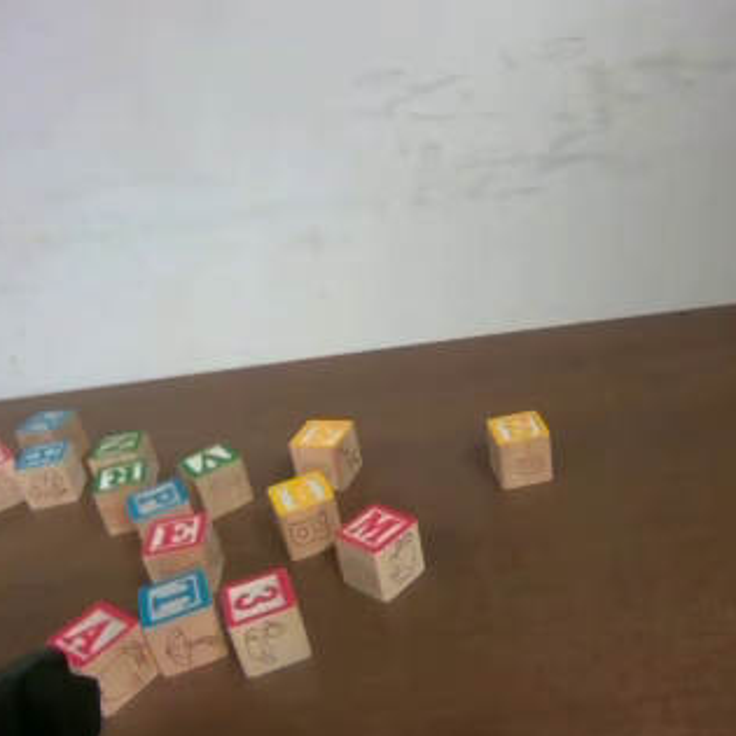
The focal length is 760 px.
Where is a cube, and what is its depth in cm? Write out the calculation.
Location: (183, 627)
Endpoints: (166, 580), (195, 666)
Size in pixels = √((195 − 166)² + (666 − 580)²) = 91 px
Actual size ≈ 4.1 cm
Depth = focal length × actual size / size in pixels = 760 × 4.1 / 91 = 34.2 cm
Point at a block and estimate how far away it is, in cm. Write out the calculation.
Location: (260, 610)
Endpoints: (250, 579), (277, 666)
Size in pixels = √((277 − 250)² + (666 − 579)²) = 91 px
Actual size ≈ 4.0 cm
Depth = focal length × actual size / size in pixels = 760 × 4.0 / 91 = 33.4 cm
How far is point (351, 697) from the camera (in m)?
0.32
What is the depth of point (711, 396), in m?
0.50
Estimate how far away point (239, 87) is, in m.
0.53
